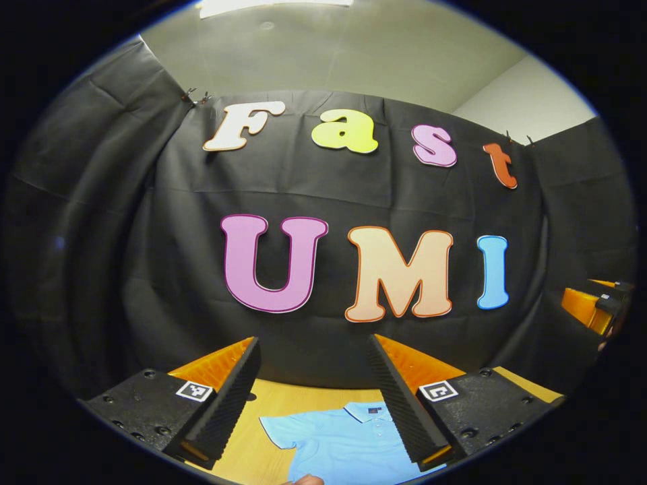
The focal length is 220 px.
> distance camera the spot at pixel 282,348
Approximately 54.9 cm.
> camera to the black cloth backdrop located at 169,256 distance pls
56.5 cm from the camera.
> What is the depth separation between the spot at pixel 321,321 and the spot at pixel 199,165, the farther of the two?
Approximately 9.0 cm.
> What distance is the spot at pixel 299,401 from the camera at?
It's 46.2 cm away.
